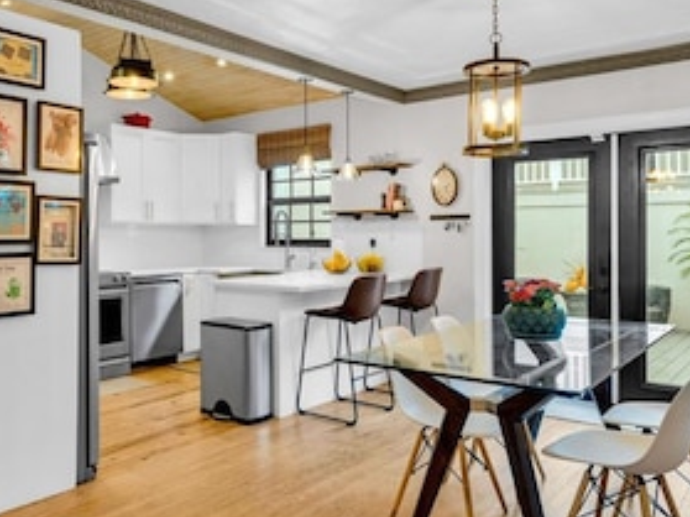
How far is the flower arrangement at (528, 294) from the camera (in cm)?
328.3
